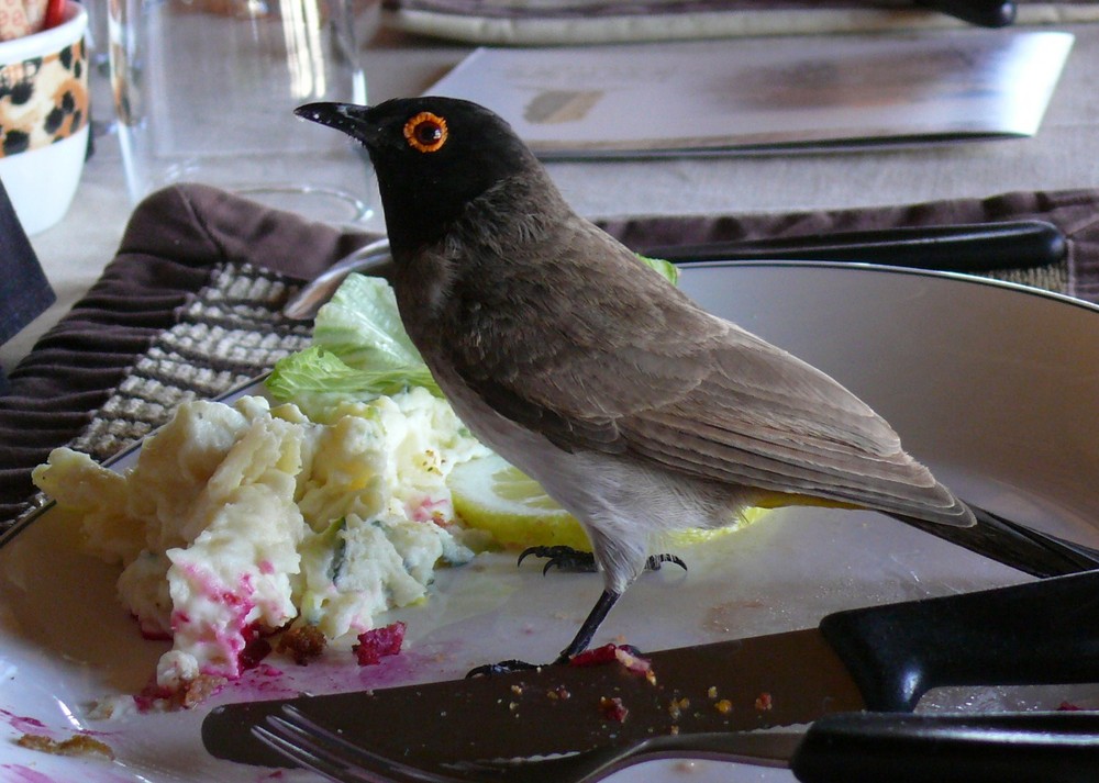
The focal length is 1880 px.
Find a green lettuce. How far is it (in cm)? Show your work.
Pixel: (362, 350)
Edge pixels: (266, 383), (665, 261)
Apparent size = sqrt((665 - 266)**2 + (383 - 261)**2) = 417 px
Actual size ~ 9.3 cm
Distance = focal length * actual size / apparent size = 1880 * 9.3 / 417 = 41.9 cm
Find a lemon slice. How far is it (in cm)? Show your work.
Pixel: (530, 509)
Edge pixels: (451, 493), (761, 515)
Apparent size = sqrt((761 - 451)**2 + (515 - 493)**2) = 311 px
Actual size ~ 6.4 cm
Distance = focal length * actual size / apparent size = 1880 * 6.4 / 311 = 38.7 cm
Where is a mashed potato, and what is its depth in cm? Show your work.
Pixel: (272, 519)
Edge pixels: (93, 552), (486, 450)
Apparent size = sqrt((486 - 93)**2 + (552 - 450)**2) = 406 px
Actual size ~ 7.8 cm
Distance = focal length * actual size / apparent size = 1880 * 7.8 / 406 = 36.1 cm
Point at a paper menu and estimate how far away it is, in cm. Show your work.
Pixel: (766, 92)
Edge pixels: (432, 92), (1056, 79)
Apparent size = sqrt((1056 - 432)**2 + (92 - 79)**2) = 624 px
Actual size ~ 19.4 cm
Distance = focal length * actual size / apparent size = 1880 * 19.4 / 624 = 58.4 cm
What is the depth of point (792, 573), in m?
0.375
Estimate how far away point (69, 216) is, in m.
0.559
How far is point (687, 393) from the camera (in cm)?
35.0
